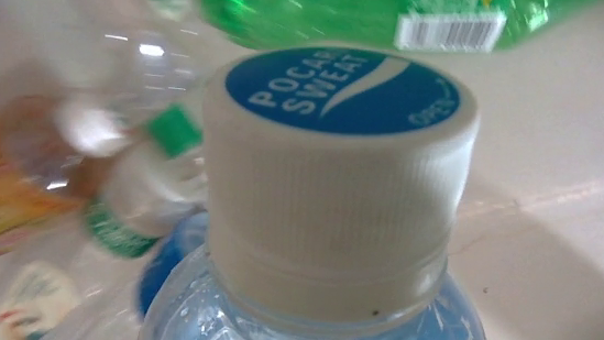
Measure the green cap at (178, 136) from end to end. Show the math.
Physical size ~ 1.8 cm
Endpoints: (161, 114), (189, 149)
Size in the image = sqrt((189 - 161)**2 + (149 - 114)**2) = 45 px
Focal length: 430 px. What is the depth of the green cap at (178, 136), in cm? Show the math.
Distance = focal length * physical size / size in the image = 430 * 1.8 / 45 = 17.2 cm
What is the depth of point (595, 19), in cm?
16.4
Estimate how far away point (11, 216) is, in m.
0.208
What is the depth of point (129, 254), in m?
0.215
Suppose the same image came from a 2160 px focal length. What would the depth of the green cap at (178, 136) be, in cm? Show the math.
Distance = focal length * physical size / size in the image = 2160 * 1.8 / 45 = 86.4 cm
